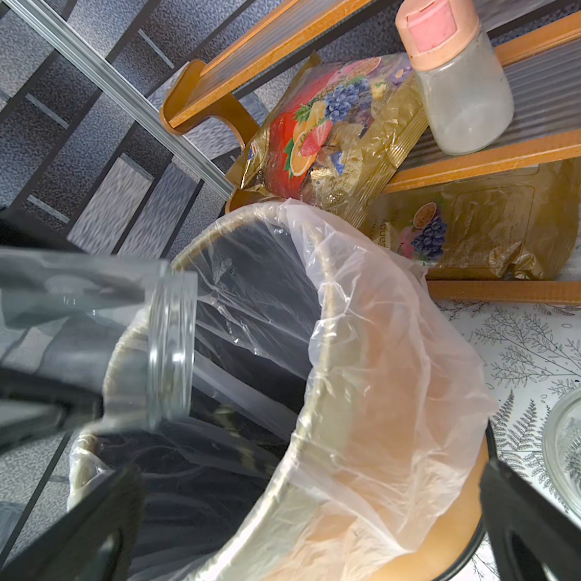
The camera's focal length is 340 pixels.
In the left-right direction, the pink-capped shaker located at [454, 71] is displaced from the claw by 10.4 centimeters right.
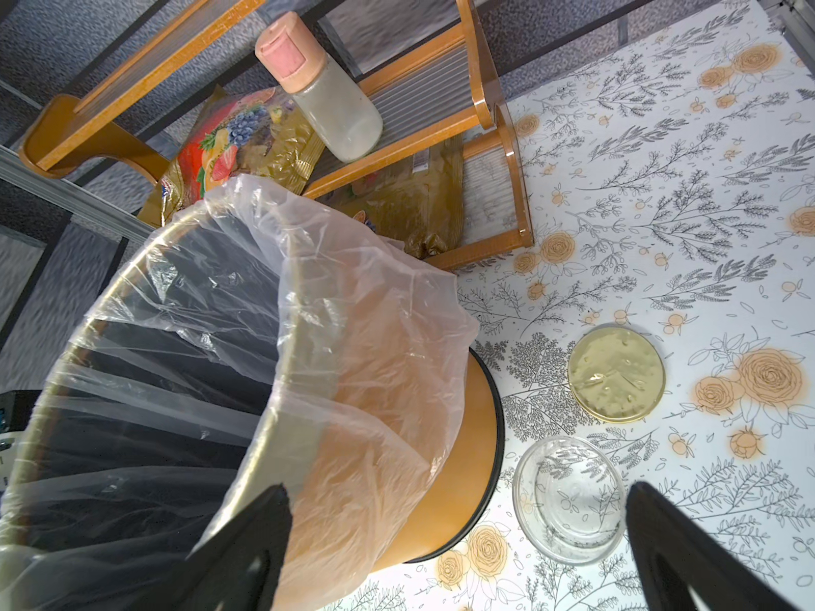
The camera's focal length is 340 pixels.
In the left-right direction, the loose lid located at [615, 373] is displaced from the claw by 14.9 centimeters right.
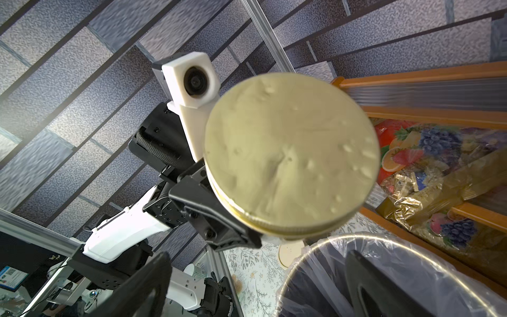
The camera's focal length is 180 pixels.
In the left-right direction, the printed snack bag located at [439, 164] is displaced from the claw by 29.7 centimeters right.
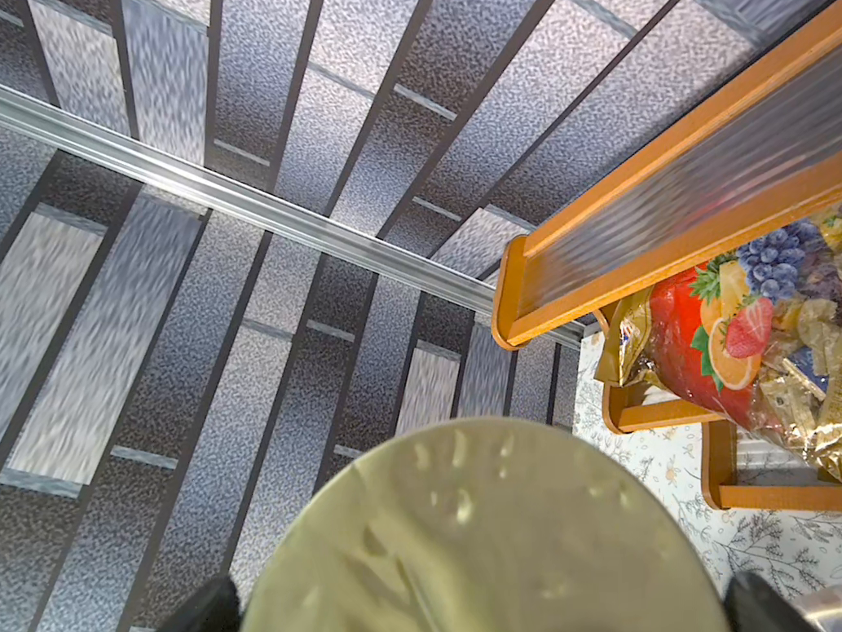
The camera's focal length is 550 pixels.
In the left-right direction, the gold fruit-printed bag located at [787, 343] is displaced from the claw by 19.8 centimeters right.
